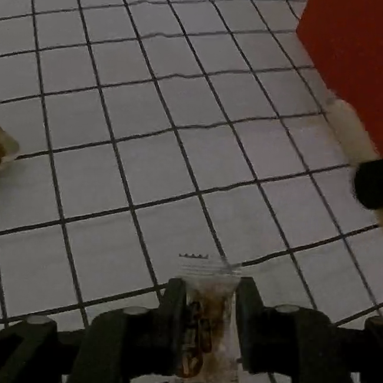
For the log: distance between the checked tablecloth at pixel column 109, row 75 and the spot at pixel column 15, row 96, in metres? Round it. 0.07 metres
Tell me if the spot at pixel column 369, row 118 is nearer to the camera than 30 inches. yes
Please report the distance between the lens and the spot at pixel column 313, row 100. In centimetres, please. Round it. 32 centimetres
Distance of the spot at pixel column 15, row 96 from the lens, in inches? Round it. 11 inches
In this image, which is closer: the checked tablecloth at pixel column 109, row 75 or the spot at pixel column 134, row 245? the spot at pixel column 134, row 245
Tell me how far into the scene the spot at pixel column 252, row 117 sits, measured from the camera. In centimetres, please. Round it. 30 centimetres
